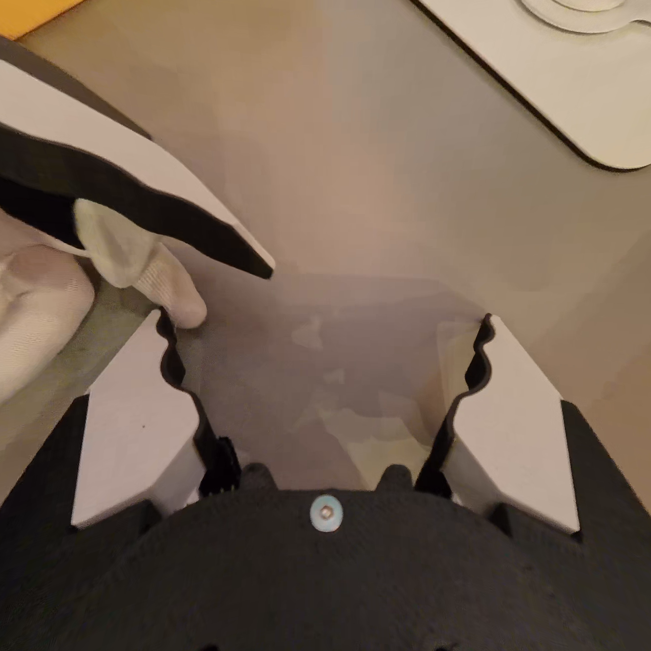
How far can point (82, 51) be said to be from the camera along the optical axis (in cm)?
16.5

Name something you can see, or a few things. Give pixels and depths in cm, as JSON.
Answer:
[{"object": "table", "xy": [352, 158], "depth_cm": 15.5}]

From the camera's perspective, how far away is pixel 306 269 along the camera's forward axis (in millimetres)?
144

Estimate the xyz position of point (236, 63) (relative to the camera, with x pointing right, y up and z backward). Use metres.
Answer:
(-0.053, 0.158, -0.164)

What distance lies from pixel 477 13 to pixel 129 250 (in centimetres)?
24.1

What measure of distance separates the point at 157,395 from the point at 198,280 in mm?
81

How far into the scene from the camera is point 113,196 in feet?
0.272

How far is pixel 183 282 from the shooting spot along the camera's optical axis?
0.121 metres

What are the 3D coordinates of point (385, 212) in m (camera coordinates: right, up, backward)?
(0.033, 0.062, -0.150)

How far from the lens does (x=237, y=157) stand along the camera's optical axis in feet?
0.507

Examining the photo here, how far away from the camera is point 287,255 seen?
14.5cm

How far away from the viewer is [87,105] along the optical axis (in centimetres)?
8.3

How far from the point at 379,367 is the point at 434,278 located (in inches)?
2.17

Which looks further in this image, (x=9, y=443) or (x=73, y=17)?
(x=73, y=17)

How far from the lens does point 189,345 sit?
0.137 m

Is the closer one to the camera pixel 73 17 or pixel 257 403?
pixel 257 403

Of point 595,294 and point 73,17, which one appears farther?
point 73,17

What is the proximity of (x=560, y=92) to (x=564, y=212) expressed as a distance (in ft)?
0.240
